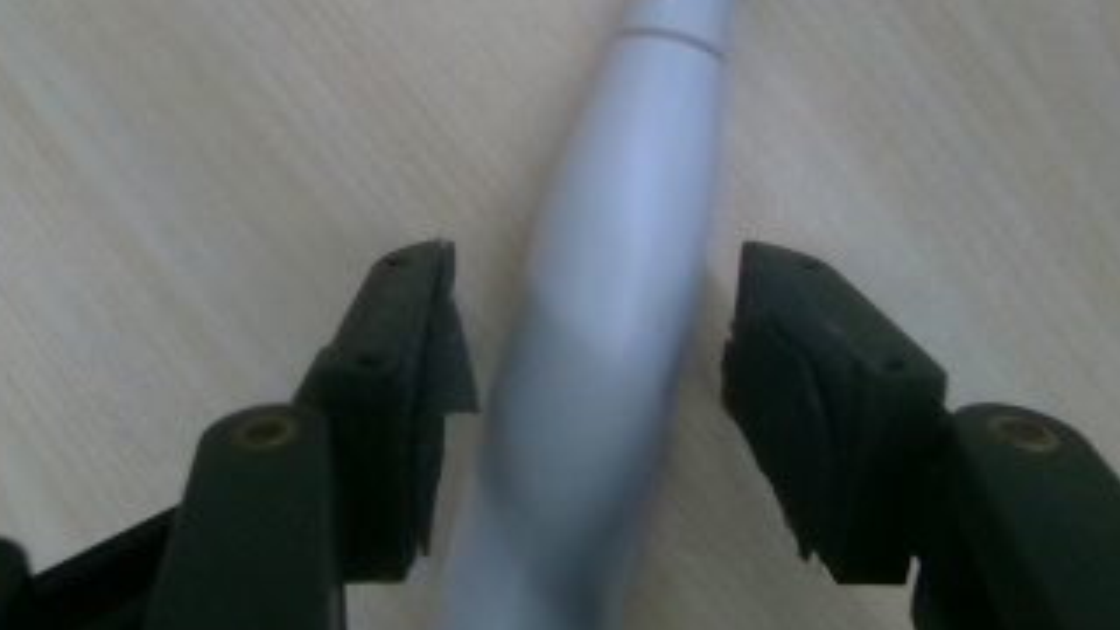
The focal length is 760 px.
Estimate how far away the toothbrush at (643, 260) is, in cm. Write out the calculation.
Physical span: about 2.5 cm
Endpoints: (536, 234), (702, 275)
Span in the image = sqrt((702 - 536)^2 + (275 - 234)^2) = 171 px
Distance = focal length * physical span / span in the image = 760 * 2.5 / 171 = 11.1 cm
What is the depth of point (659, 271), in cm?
10.8
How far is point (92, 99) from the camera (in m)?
0.122
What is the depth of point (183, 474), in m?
0.121
